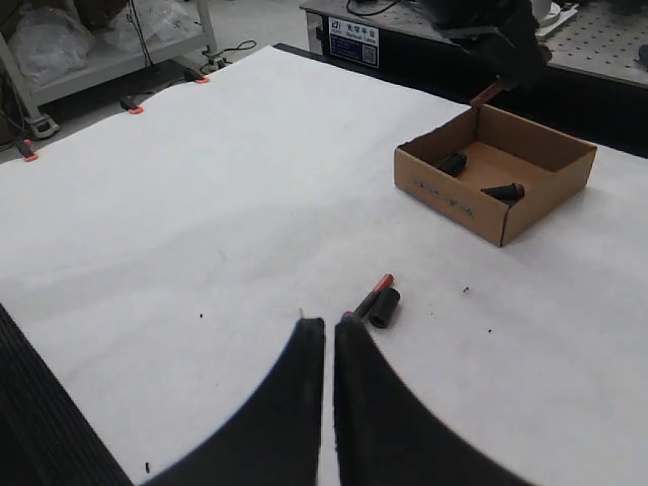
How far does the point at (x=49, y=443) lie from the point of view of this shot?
around 377 millimetres

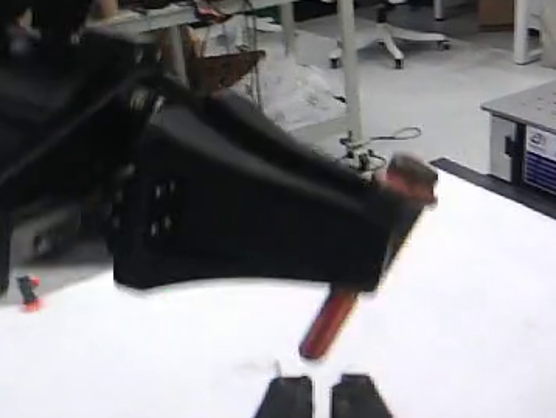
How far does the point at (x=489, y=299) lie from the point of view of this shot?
around 629 millimetres

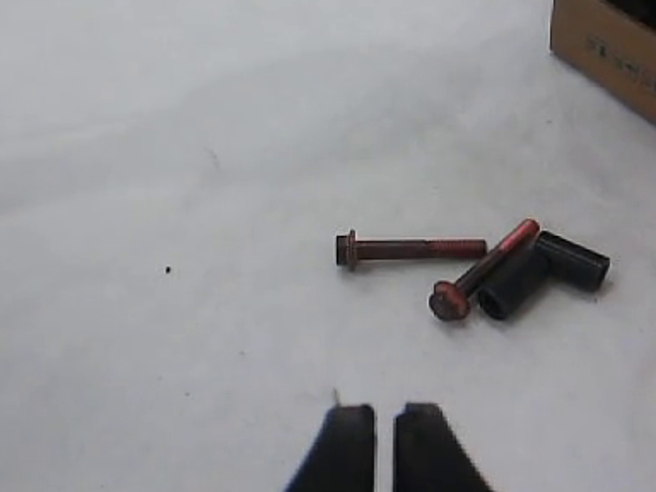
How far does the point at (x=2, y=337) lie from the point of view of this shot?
around 406 millimetres

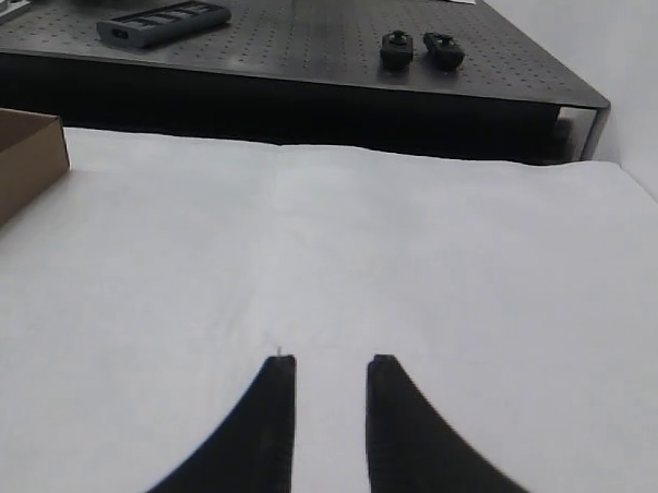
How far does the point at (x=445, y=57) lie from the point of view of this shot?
around 756 millimetres

